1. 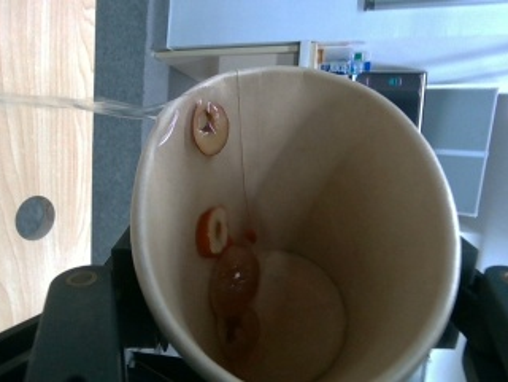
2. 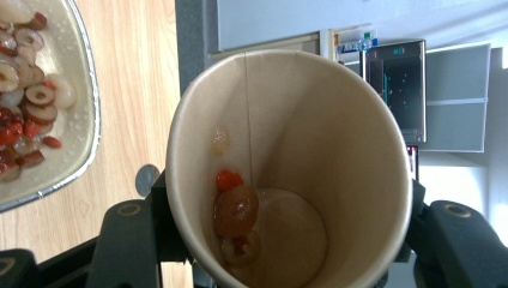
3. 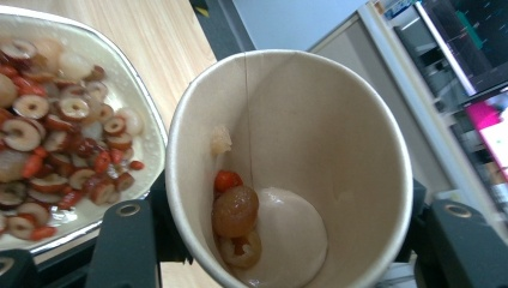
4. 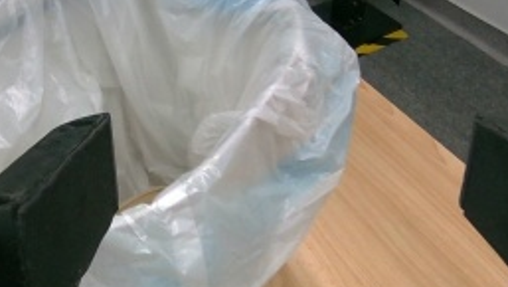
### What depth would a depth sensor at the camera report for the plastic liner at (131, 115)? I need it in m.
0.35

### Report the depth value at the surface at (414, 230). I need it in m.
0.42

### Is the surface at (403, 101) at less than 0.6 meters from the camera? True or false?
false

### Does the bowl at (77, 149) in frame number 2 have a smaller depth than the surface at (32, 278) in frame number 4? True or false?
false

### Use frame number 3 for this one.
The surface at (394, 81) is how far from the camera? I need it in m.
1.23

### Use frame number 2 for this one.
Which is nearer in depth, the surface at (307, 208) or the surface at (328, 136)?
surface at (328, 136)

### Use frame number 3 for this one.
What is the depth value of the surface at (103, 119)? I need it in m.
0.18

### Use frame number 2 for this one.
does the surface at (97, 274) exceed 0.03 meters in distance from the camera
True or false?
true

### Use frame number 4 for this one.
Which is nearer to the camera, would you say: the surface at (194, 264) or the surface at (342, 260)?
surface at (194, 264)

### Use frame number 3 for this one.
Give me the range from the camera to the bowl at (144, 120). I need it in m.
0.20

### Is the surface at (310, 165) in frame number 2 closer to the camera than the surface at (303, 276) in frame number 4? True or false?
true

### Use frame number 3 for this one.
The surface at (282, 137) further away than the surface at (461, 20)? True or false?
false

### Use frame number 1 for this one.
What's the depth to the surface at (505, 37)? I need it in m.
1.24

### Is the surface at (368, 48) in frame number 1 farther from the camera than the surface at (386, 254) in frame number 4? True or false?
true

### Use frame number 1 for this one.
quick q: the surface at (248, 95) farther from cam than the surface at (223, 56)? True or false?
false

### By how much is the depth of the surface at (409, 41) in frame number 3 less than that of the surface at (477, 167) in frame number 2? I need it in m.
0.65

